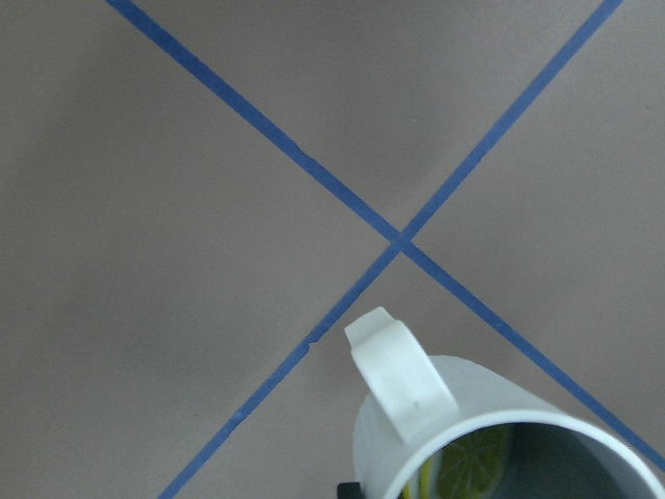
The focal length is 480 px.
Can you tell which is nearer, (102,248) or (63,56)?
(63,56)

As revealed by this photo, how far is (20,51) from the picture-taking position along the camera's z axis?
0.285 m

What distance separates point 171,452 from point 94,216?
192 mm

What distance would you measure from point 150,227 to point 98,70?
0.101 meters

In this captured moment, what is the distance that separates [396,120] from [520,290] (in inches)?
6.41

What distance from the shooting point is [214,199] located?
1.062 feet

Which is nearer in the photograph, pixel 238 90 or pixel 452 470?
pixel 452 470

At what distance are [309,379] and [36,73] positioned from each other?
0.898 ft

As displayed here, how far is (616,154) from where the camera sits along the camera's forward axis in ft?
1.142

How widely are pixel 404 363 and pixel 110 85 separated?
0.837 ft

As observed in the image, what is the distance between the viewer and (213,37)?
295 mm

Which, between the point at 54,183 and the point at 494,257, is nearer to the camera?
the point at 54,183

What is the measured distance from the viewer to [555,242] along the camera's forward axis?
36.3cm

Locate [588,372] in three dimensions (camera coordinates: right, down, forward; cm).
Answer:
(21.3, 10.0, 40.2)

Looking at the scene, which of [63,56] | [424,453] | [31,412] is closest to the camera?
[424,453]

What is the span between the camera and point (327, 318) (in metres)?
0.359

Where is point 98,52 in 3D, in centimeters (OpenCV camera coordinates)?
(-14.1, -12.0, 29.0)

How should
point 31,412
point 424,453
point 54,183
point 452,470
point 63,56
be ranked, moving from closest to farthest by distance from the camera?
point 424,453
point 452,470
point 63,56
point 54,183
point 31,412

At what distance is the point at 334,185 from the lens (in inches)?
13.02

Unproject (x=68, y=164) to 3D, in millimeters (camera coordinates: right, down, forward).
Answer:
(-168, -56, 307)

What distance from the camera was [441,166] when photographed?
1.101ft

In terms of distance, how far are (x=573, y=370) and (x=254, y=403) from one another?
262 mm

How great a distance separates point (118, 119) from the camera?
0.302m
